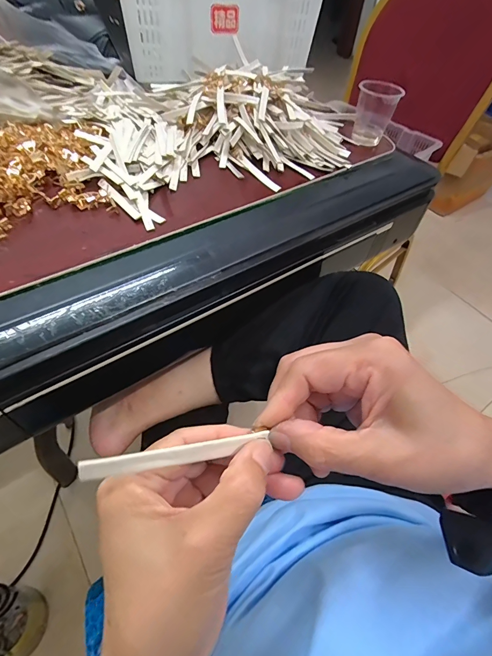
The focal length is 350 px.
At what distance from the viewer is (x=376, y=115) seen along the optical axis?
555 millimetres

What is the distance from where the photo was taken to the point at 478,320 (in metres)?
1.472

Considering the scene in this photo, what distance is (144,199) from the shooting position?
447 mm

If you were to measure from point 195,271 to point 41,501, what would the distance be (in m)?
0.884

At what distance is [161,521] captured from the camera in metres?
0.158

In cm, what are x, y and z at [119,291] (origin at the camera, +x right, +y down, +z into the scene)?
(-13.1, -3.8, 36.2)

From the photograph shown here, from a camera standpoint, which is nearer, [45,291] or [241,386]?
[45,291]

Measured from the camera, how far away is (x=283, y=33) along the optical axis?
0.665 meters

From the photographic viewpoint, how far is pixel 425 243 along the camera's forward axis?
5.464 ft

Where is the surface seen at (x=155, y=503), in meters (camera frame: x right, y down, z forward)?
(-0.042, 0.082, 0.163)

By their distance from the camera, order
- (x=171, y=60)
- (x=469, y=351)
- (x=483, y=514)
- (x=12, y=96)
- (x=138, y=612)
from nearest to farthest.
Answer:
(x=138, y=612) < (x=483, y=514) < (x=12, y=96) < (x=171, y=60) < (x=469, y=351)

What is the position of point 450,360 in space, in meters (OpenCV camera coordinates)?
(0.863, 0.137, 1.469)

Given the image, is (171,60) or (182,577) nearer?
(182,577)

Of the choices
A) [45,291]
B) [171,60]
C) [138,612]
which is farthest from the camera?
[171,60]

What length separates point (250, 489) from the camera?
0.519 ft

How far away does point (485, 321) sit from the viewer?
1.467 metres

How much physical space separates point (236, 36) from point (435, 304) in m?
1.271

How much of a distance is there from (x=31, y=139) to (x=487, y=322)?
5.435ft

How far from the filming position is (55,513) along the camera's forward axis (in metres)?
0.889

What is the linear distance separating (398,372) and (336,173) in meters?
0.444

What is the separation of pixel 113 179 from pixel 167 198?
70 mm

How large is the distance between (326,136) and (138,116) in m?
0.304

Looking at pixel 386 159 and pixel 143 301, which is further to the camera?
pixel 386 159
